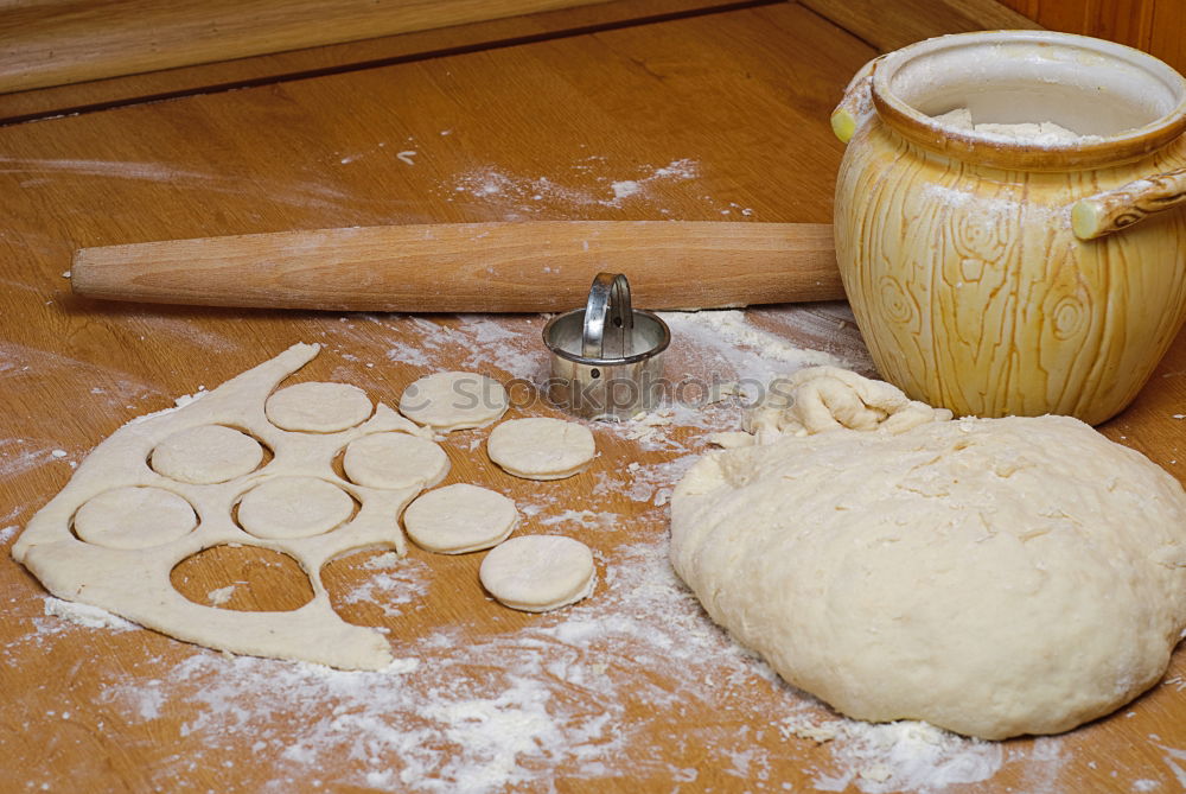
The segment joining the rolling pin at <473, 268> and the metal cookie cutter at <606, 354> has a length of 0.088 m.
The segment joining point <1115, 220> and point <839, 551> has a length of 0.185 m.
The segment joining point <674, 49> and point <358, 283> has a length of 0.422 m.
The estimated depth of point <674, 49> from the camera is 1.374 m.
